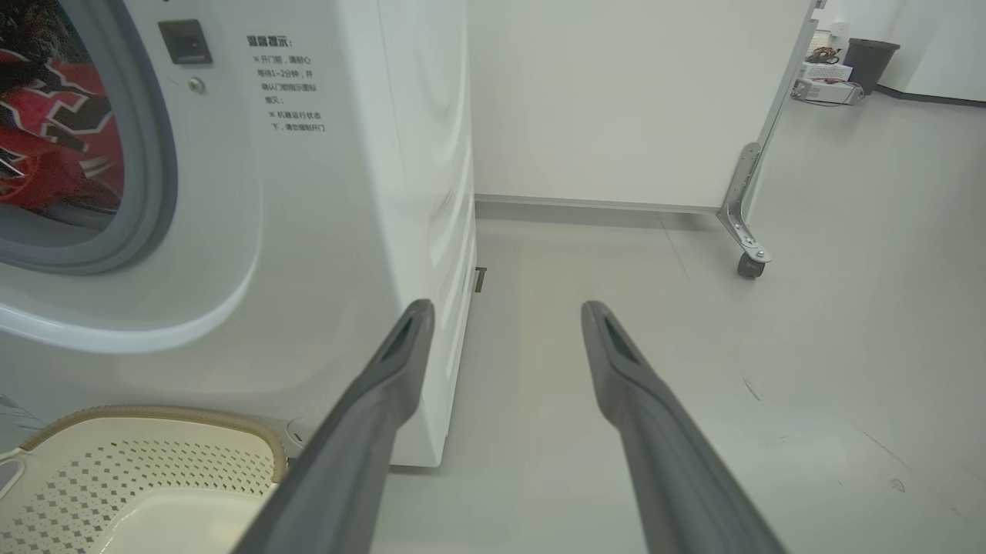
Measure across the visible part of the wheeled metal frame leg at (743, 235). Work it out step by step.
Real size ≈ 24.0 cm
Endpoints: (738, 162), (747, 276)
Apparent size = √((747 − 738)² + (276 − 162)²) = 114 px
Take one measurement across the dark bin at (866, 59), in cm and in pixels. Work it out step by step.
Real size ≈ 22.9 cm
Endpoints: (848, 49), (884, 70)
Apparent size = √((884 − 848)² + (70 − 49)²) = 42 px
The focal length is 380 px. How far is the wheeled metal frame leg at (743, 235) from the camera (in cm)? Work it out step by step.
Depth = focal length × real size ÷ apparent size = 380 × 24.0 ÷ 114 = 80.0 cm
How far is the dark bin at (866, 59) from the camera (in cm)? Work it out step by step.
Depth = focal length × real size ÷ apparent size = 380 × 22.9 ÷ 42 = 207.2 cm
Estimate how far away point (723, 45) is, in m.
0.639
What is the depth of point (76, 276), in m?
0.296
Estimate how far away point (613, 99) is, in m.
0.718
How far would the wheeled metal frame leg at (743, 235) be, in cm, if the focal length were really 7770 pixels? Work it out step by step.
Depth = focal length × real size ÷ apparent size = 7770 × 24.0 ÷ 114 = 1635.8 cm
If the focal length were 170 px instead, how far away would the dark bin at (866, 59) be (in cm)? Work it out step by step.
Depth = focal length × real size ÷ apparent size = 170 × 22.9 ÷ 42 = 92.7 cm
